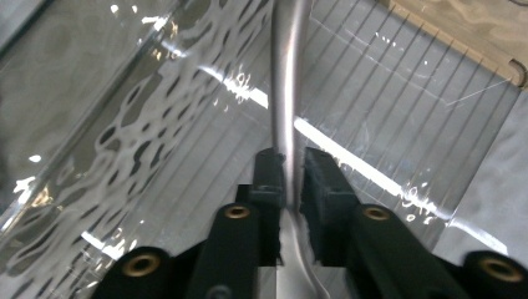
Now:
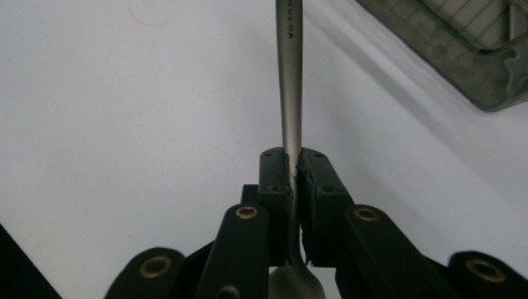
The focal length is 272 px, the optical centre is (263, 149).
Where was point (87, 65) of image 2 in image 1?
out of view
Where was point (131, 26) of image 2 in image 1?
out of view
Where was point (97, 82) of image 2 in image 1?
out of view
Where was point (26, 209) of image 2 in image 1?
out of view
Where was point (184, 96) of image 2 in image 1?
out of view
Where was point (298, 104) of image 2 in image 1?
moved
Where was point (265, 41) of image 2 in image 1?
out of view
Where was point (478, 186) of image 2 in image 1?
out of view
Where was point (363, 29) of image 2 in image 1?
out of view
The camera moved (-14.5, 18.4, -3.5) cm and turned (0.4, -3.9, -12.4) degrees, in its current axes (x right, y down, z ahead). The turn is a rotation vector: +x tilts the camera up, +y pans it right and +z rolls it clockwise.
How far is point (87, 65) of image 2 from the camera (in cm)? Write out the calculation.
Match in image 1: out of view, so can't triangulate
Depth ≈ 18.0 cm
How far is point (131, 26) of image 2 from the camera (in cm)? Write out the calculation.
Match in image 1: out of view, so can't triangulate
Depth ≈ 18.2 cm
